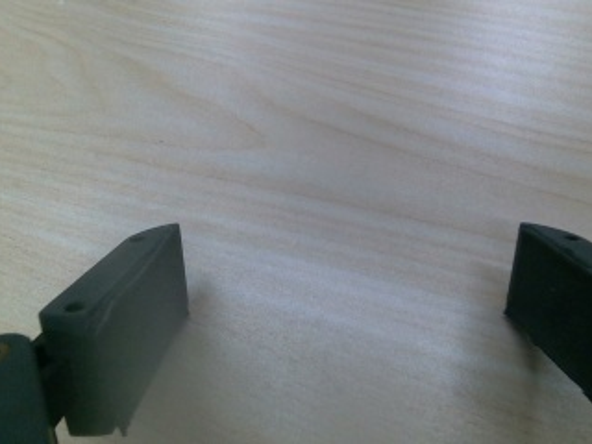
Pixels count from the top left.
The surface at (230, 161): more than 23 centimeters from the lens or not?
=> No.
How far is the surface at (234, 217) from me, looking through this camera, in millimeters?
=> 116 millimeters.
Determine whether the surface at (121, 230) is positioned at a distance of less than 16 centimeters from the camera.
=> Yes.
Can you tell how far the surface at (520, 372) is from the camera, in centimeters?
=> 9.5 centimeters.
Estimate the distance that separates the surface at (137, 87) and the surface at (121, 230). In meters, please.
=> 0.056 meters.
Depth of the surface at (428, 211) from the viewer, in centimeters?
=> 11.6 centimeters.
